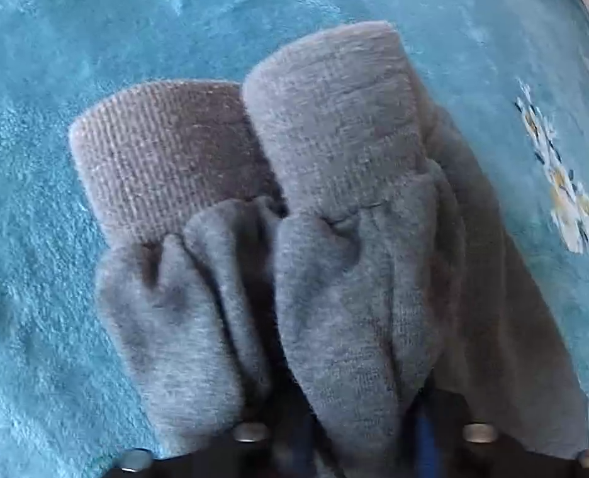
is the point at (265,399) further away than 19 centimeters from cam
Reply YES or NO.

NO

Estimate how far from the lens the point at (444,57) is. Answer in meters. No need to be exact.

0.25 meters

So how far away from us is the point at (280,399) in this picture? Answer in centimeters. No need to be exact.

9 centimeters

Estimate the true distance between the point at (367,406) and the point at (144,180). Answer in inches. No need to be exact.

3 inches

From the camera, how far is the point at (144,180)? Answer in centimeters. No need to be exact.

10 centimeters

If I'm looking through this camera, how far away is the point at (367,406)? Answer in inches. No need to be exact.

3 inches

